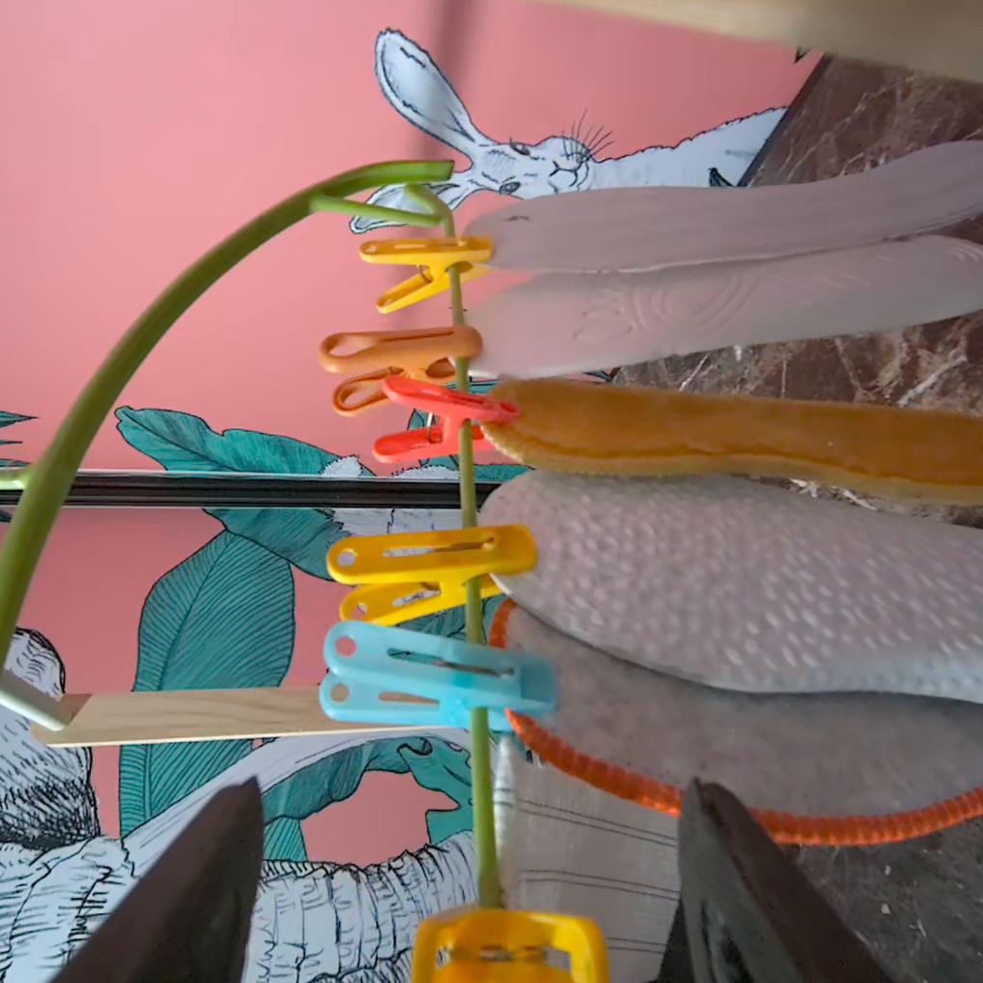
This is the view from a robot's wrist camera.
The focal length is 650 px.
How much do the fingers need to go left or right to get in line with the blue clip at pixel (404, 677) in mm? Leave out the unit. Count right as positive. -14
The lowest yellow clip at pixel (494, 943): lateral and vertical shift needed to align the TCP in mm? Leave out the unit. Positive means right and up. [5, -48]
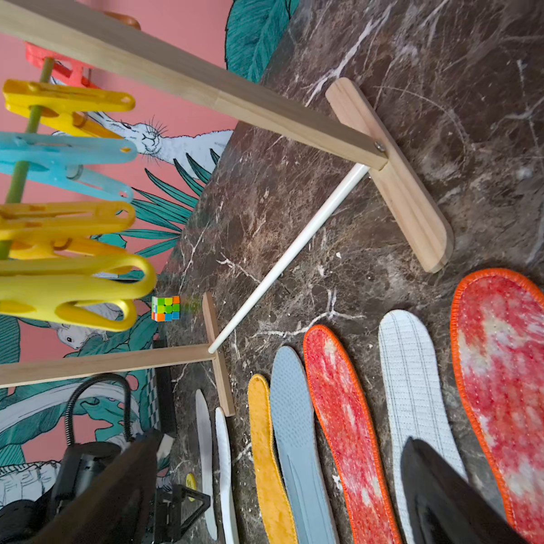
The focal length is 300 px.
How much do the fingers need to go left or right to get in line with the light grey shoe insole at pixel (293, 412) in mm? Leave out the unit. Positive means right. 20
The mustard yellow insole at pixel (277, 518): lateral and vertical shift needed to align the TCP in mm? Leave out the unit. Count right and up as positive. [2, -353]
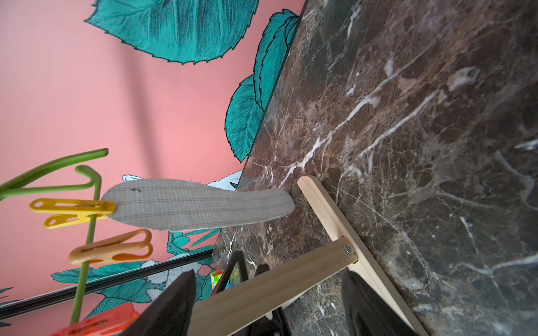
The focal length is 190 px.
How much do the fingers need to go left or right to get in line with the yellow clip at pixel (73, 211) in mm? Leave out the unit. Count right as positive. -169
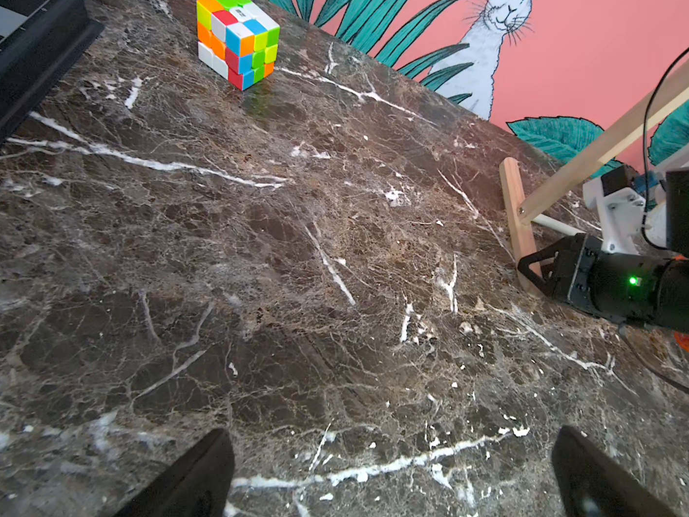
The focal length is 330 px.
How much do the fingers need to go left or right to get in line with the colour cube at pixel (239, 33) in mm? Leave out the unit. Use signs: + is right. -143
